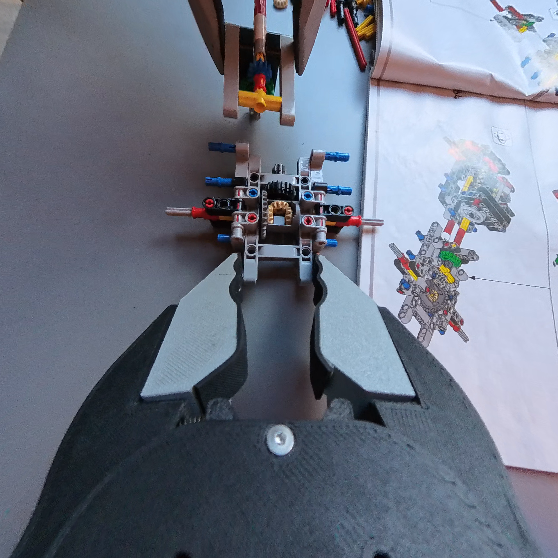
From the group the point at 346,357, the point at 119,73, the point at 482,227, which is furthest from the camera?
the point at 119,73

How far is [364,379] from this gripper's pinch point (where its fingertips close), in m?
0.099

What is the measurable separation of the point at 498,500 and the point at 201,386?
6.7 centimetres

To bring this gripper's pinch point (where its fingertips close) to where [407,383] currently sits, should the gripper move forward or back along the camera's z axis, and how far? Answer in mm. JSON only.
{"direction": "back", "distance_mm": 87}

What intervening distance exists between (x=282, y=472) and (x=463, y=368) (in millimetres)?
145

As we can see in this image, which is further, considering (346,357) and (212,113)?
(212,113)

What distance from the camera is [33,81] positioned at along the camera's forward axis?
0.583ft

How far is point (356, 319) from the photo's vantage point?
87 millimetres

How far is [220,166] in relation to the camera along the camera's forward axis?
168 mm

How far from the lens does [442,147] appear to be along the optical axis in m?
0.174

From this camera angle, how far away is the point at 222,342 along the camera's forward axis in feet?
0.253

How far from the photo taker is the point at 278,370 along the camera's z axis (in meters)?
0.138

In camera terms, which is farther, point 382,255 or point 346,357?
point 382,255

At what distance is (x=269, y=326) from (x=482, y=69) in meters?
0.249

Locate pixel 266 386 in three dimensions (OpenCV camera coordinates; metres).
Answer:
(-0.007, 0.062, 0.136)

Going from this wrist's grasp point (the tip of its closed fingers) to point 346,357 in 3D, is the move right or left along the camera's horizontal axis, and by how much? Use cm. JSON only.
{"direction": "right", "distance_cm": 2.1}

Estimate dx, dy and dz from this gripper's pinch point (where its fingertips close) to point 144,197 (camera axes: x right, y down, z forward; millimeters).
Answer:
(-91, -42, 8)

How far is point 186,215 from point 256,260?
52 millimetres

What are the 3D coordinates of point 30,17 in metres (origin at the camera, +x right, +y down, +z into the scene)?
(-0.203, -0.213, 0.191)

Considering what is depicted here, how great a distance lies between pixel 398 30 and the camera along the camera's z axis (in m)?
0.175

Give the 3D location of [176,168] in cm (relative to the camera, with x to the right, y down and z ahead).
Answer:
(-7.3, -7.8, 16.6)

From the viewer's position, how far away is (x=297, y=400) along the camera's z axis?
0.442ft

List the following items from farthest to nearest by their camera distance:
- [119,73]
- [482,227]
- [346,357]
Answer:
[119,73]
[482,227]
[346,357]

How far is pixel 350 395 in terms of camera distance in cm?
6.5

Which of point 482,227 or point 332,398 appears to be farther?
point 482,227

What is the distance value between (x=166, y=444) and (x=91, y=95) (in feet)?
0.805

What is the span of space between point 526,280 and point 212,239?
0.207 m
